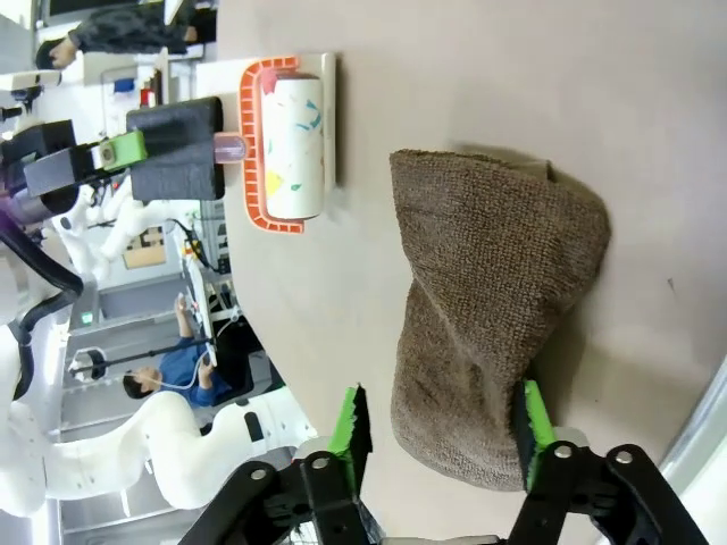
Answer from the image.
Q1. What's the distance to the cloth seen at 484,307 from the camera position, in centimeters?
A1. Its depth is about 16 centimeters.

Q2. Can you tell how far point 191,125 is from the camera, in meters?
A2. Close to 0.27 meters.

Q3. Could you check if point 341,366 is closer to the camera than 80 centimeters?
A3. Yes

